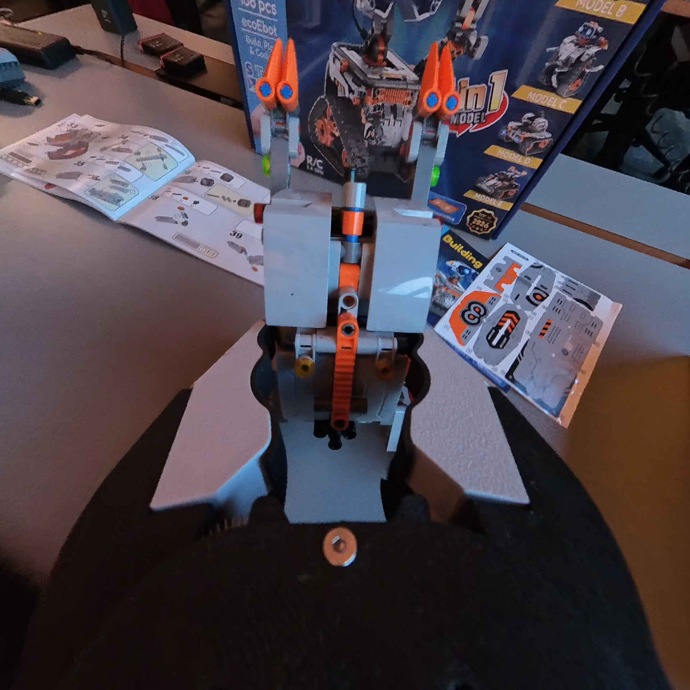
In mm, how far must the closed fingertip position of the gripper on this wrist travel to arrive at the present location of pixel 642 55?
1853

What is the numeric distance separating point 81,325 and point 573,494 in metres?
0.32

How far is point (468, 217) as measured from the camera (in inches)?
12.53

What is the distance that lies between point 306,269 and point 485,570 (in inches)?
3.72

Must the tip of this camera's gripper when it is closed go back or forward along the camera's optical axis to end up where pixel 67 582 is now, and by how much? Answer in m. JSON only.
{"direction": "back", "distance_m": 0.104}

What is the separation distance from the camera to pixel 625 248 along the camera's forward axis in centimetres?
34.9

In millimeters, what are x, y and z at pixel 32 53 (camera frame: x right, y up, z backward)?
(-436, 408, -405)

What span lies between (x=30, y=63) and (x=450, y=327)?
2.269ft

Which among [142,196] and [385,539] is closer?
[385,539]

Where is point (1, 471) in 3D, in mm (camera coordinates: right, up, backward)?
(-218, -80, -184)

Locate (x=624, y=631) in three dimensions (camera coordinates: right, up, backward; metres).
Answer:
(0.042, -0.044, -0.044)

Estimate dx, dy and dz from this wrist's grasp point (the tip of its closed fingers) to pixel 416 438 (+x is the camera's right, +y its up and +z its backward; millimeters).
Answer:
(20, -37, 79)

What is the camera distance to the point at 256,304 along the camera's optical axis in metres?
0.26

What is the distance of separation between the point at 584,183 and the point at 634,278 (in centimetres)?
17.7

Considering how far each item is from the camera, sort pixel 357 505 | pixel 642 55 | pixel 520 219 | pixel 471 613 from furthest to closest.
pixel 642 55 > pixel 520 219 > pixel 357 505 > pixel 471 613

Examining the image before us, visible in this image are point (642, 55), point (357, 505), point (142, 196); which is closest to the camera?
point (357, 505)

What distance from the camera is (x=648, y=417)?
24.4 cm

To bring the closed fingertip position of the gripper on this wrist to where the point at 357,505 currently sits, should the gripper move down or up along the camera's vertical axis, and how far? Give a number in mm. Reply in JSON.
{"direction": "down", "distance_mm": 121}

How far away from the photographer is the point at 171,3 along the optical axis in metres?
2.15

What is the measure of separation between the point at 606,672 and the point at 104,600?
0.243 ft

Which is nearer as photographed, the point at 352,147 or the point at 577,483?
the point at 577,483

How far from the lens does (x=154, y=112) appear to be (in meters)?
0.39

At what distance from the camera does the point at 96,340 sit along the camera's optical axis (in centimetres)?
23.1

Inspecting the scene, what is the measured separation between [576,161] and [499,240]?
253mm

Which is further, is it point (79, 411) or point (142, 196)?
point (142, 196)

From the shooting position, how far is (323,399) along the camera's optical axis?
130 millimetres

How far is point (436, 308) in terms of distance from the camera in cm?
27.6
